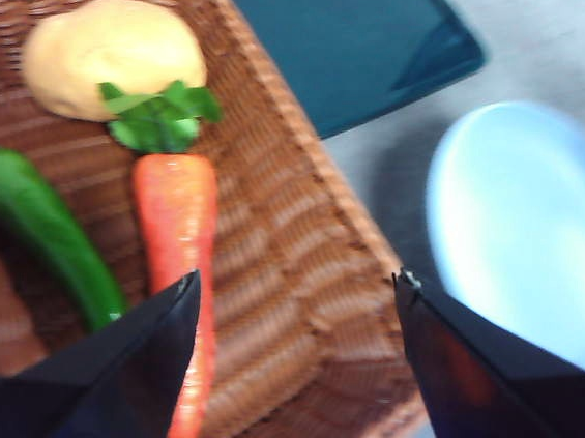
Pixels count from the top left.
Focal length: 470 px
**Say the move that gets the fingers lined up with the yellow potato at (111,55).
A) right 0.10 m and up 0.05 m
B) left 0.10 m and up 0.05 m
C) left 0.10 m and down 0.05 m
D) right 0.10 m and down 0.05 m**
B

**Give the along-axis distance from the fingertip plane to the green pepper at (38,231).
A) 0.04 m
B) 0.08 m
C) 0.06 m**
B

**With respect to the gripper, is the red-orange carrot at (176,221) located on the left or on the right?
A) left
B) right**
A

**Is the green pepper at (38,231) left or right of the robot hand?
A) left
B) right**
A

**For the fingertips, which is closer: the dark flat tray at (354,34) or the brown wicker basket at (302,210)?
A) the dark flat tray
B) the brown wicker basket**
B

**Depth of the yellow potato at (111,55) from the viewer?
A) 0.24 m
B) 0.38 m
C) 0.15 m
D) 0.60 m**
A

